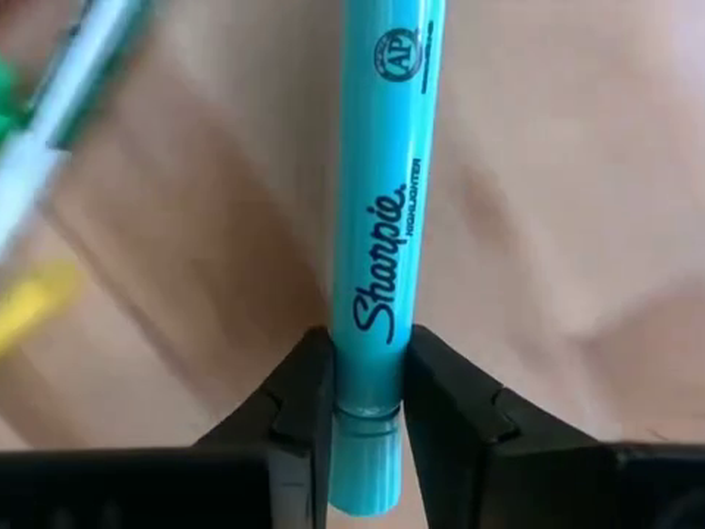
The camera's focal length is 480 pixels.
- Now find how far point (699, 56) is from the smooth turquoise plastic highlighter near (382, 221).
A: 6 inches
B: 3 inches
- B
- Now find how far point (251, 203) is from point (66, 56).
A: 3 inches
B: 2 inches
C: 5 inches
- B
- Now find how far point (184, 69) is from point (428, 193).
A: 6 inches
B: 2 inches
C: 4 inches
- B
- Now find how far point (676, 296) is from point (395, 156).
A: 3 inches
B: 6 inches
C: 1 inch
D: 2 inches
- A
